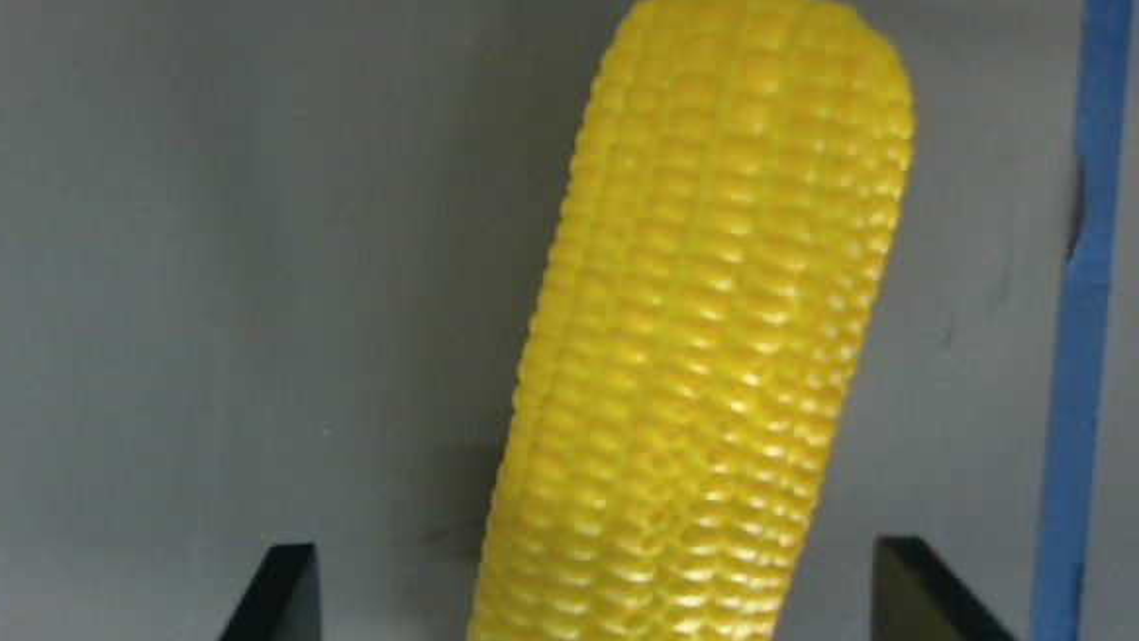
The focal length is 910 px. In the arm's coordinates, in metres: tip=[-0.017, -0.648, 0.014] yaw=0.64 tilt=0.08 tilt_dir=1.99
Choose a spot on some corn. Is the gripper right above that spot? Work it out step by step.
Corn: pixel (708, 353)
Where the gripper would land: (586, 561)
Error right in the picture ~ 0.014 m
Error up in the picture ~ 0.043 m
Picture right, in the arm's axes = (cos(yaw), sin(yaw)) = (cos(0.64), sin(0.64)) = (0.802, 0.597)
Picture up, in the arm's axes = (-sin(yaw), cos(yaw)) = (-0.597, 0.802)
Move = error right * picture right + error up * picture up = 0.014 * (0.802, 0.597) + 0.043 * (-0.597, 0.802) = (-0.014, 0.043) m
New position = tip + move = (-0.017, -0.648) + (-0.014, 0.043) = (-0.031, -0.605) m
Length of the move = sqrt((-0.014)**2 + 0.043**2) = 0.045 m
Lined up (within 0.02 m)? 0.045 >= 0.02, so no
